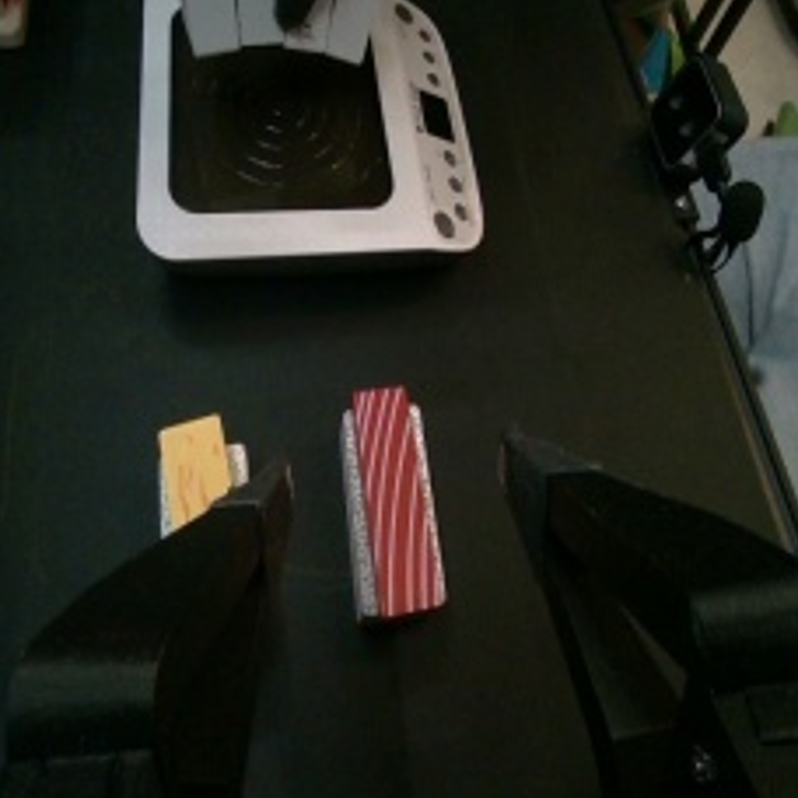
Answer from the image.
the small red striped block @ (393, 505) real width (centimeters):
3.6
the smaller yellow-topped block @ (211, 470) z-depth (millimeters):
212
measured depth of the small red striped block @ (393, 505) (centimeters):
22.8
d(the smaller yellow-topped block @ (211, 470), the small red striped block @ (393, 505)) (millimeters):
73
